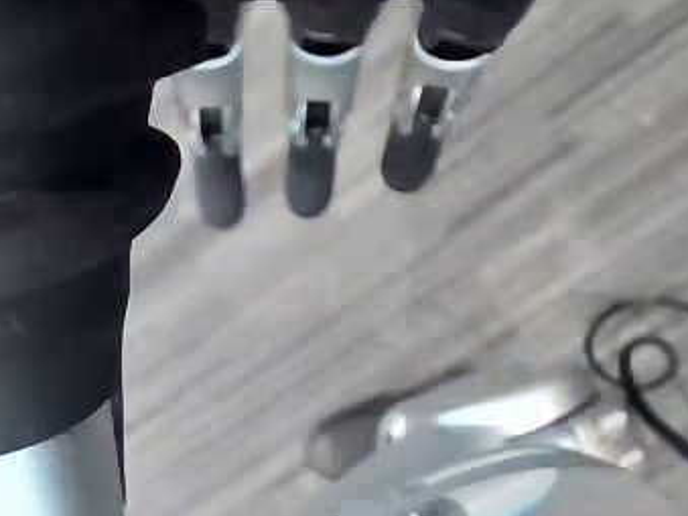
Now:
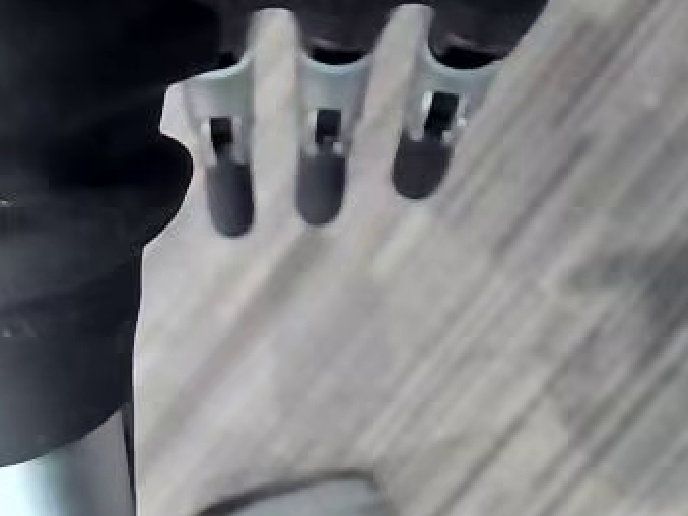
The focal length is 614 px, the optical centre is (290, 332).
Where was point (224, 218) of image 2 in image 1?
on the gripper
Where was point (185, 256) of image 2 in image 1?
hidden
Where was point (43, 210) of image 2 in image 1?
on the gripper
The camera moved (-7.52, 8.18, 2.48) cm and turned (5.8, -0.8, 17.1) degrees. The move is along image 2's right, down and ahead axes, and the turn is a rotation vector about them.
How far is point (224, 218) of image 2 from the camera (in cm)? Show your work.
Same point in image 1: it moves with the camera, so can't triangulate
Depth by eye ≈ 14.7 cm
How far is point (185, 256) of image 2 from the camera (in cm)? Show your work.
Same point in image 1: hidden, so can't triangulate
Depth by eye ≈ 67.1 cm
